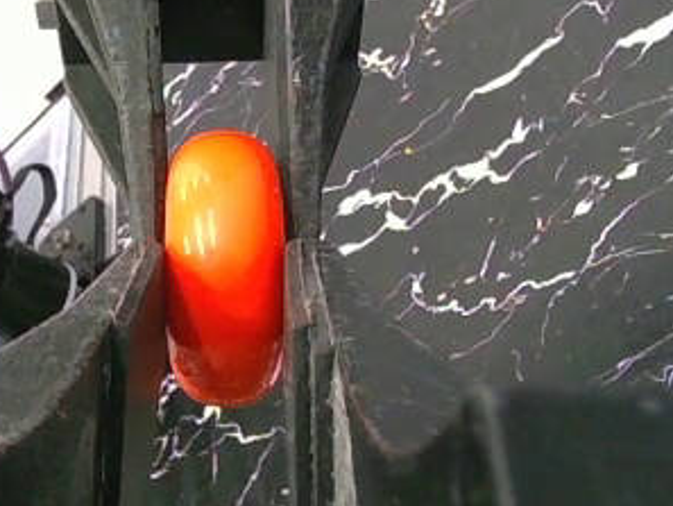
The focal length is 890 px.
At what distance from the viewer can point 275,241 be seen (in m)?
0.14

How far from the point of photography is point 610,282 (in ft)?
1.10

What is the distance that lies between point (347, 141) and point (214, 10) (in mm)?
277

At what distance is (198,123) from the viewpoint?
0.61m

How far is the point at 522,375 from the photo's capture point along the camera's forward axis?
0.34 meters

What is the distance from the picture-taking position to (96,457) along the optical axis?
0.221 ft

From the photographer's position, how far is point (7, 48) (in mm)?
789

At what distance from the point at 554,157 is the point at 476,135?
0.05 meters

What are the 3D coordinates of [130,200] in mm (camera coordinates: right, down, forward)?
(-39, -10, 166)

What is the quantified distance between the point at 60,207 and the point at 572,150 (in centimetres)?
46.0

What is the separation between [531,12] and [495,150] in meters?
0.08

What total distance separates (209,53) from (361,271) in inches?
8.76

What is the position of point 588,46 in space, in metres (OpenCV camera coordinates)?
(0.112, -0.092, 0.396)

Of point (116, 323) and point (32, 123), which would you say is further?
point (32, 123)

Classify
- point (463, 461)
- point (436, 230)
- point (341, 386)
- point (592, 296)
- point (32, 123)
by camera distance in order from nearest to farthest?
point (463, 461) → point (341, 386) → point (592, 296) → point (436, 230) → point (32, 123)

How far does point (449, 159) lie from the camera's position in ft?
1.39

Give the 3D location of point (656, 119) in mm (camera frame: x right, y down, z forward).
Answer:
(125, -53, 355)

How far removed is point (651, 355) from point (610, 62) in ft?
0.45

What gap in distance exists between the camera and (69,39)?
20.1 cm

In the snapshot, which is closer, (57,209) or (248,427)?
(248,427)

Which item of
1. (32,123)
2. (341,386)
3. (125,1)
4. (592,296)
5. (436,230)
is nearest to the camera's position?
(341,386)

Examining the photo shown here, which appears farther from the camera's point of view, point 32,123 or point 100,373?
point 32,123

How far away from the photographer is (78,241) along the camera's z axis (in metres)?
0.64
